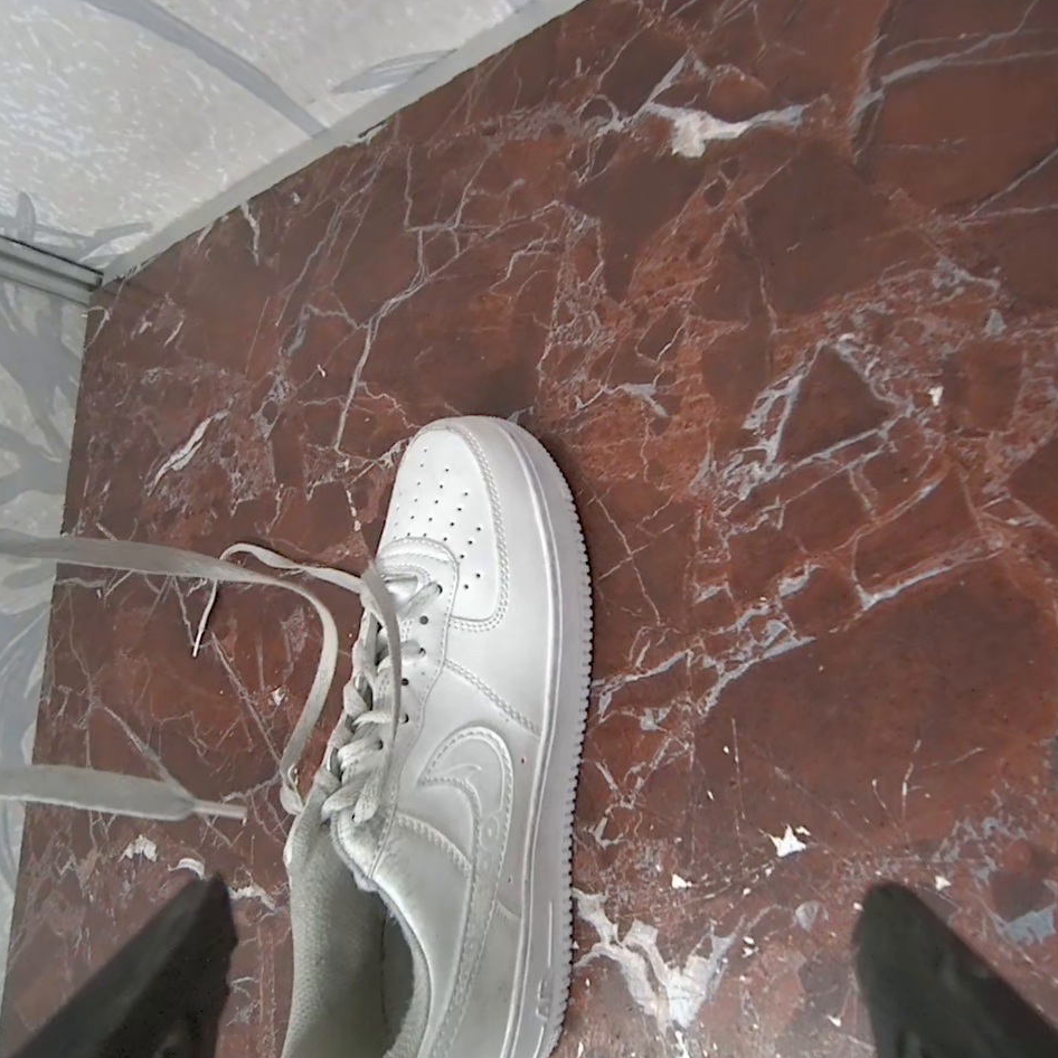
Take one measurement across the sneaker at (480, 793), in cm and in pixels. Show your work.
Physical span ≈ 11.2 cm
Opposite edges: (316, 777), (572, 803)
Apparent span = √((572 - 316)² + (803 - 777)²) = 257 px
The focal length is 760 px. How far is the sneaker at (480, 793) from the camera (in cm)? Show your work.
Depth = focal length × physical span / apparent span = 760 × 11.2 / 257 = 33.1 cm
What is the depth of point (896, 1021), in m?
0.084
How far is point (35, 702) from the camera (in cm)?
76.2
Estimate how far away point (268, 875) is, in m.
0.468
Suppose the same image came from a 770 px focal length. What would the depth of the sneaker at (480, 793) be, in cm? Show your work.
Depth = focal length × physical span / apparent span = 770 × 11.2 / 257 = 33.6 cm
